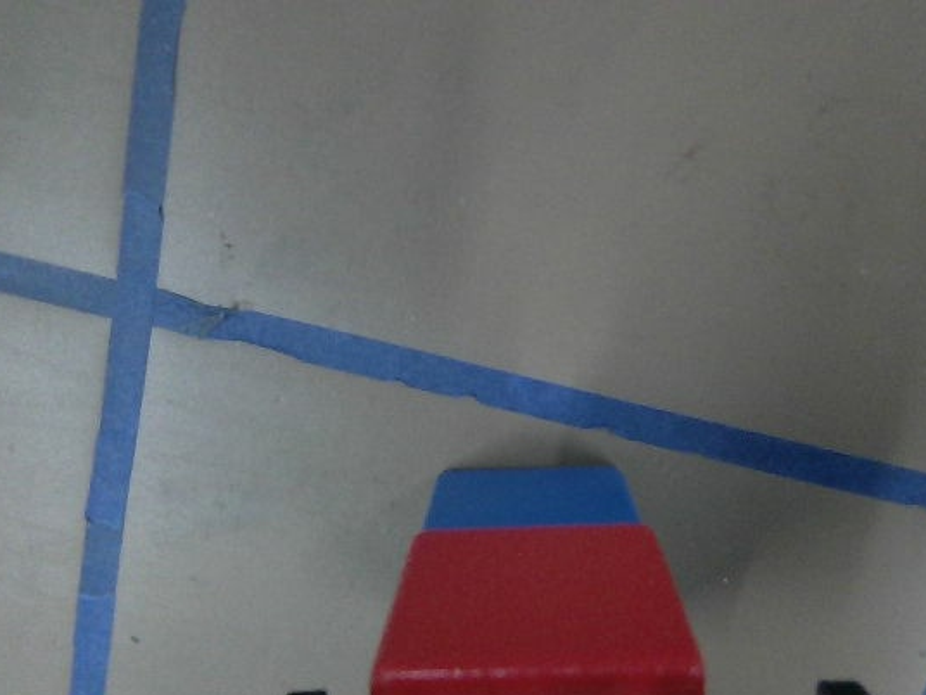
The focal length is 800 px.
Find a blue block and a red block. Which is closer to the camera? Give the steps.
Blue block: pixel (532, 497), depth ≈ 19.3 cm
Red block: pixel (539, 673), depth ≈ 11.9 cm
Comparison: 11.9 < 19.3
Answer: red block
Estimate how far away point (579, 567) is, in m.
0.148
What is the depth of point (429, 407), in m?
0.207
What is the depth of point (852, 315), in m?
0.199
